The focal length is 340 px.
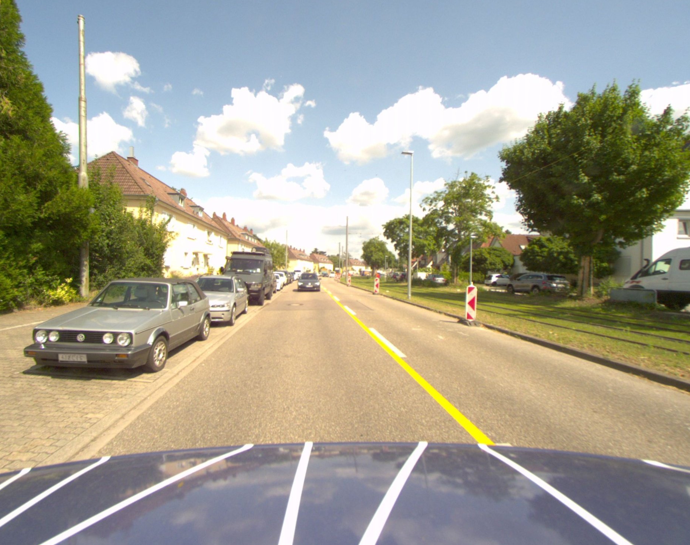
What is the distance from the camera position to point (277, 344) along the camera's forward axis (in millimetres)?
7683

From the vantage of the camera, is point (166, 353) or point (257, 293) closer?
point (166, 353)

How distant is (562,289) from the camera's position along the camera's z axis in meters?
22.1

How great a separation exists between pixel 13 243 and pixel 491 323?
1434 cm

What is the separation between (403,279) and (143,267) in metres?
42.2

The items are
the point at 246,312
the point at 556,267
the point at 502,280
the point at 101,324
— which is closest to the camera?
the point at 101,324

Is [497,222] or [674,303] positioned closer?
[674,303]

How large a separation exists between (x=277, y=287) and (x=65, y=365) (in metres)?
19.0

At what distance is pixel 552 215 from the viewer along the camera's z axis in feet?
64.8

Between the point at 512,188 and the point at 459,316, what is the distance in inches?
583

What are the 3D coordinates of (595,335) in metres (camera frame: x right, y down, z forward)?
(6.68, 1.71, 9.99)

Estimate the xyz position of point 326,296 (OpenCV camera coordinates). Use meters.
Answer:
(-1.35, 1.51, 21.21)

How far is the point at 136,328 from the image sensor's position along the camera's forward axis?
474 centimetres

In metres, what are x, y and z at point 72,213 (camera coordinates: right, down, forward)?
(-8.69, -1.87, 9.82)

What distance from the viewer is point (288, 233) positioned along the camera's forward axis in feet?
247

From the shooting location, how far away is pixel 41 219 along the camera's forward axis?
9.02m

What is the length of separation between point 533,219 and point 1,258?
24.3m

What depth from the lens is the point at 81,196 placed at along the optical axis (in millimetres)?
10299

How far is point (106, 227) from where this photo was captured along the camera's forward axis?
13471 mm

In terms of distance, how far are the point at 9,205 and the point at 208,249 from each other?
29.0 m

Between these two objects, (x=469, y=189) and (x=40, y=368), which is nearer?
(x=40, y=368)

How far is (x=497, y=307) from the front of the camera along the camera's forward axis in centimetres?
1689

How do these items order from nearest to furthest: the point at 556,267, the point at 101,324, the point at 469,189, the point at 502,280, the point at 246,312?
the point at 101,324, the point at 246,312, the point at 556,267, the point at 469,189, the point at 502,280
